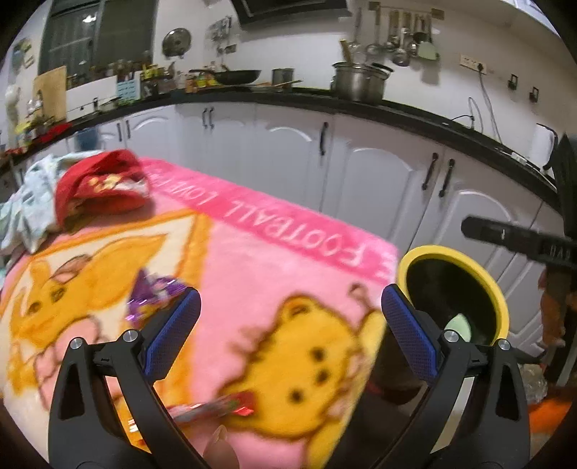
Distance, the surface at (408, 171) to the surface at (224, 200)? about 22.3 in
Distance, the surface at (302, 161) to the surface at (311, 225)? about 22.9 in
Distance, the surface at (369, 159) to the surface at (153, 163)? about 27.2 in
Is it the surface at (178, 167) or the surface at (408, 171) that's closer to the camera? the surface at (178, 167)
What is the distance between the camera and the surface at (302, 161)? about 34.2 in
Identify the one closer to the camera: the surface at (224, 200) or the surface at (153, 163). the surface at (224, 200)
